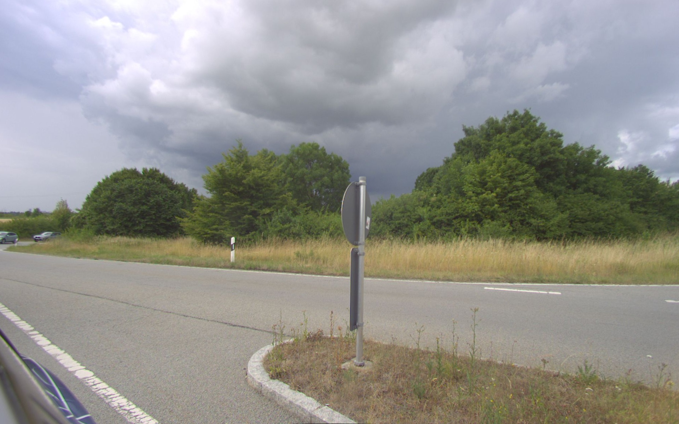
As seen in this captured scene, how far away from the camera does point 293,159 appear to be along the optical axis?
30262mm

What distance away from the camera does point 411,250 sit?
606 inches

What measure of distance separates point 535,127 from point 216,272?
2444cm

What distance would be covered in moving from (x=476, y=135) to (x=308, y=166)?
13834 millimetres

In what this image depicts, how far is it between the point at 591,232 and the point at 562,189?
342 cm

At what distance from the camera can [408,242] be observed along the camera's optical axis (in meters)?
17.7

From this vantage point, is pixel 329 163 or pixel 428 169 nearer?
pixel 329 163

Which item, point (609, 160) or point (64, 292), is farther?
point (609, 160)

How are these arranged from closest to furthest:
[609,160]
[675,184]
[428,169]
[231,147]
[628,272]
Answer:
[628,272] < [231,147] < [609,160] < [675,184] < [428,169]

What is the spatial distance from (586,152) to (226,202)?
25.6 metres

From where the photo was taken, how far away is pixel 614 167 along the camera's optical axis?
2585cm

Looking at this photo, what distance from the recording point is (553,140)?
81.8 feet

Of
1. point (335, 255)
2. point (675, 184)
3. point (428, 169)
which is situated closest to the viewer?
point (335, 255)

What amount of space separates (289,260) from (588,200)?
71.5ft

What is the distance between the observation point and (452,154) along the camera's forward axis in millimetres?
29166

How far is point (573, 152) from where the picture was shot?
25728mm

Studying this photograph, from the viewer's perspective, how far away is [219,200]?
2229cm

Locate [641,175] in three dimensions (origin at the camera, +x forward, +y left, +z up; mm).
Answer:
(28882, -25172, 2857)

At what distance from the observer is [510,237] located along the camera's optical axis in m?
20.0

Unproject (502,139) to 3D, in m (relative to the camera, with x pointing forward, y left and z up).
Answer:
(25.22, -12.01, 5.00)

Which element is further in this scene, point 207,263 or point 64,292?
point 207,263

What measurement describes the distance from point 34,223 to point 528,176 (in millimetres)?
78391

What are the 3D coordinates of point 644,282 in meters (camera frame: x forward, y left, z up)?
(9.30, -8.17, -1.84)
